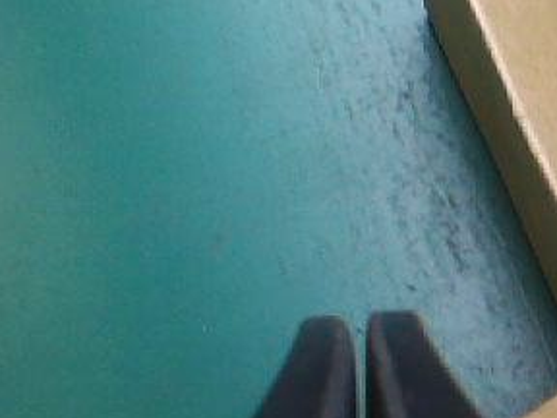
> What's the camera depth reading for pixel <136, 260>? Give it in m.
0.455 m
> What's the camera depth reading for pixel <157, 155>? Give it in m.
0.469 m
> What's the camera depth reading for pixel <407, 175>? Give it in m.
0.444 m
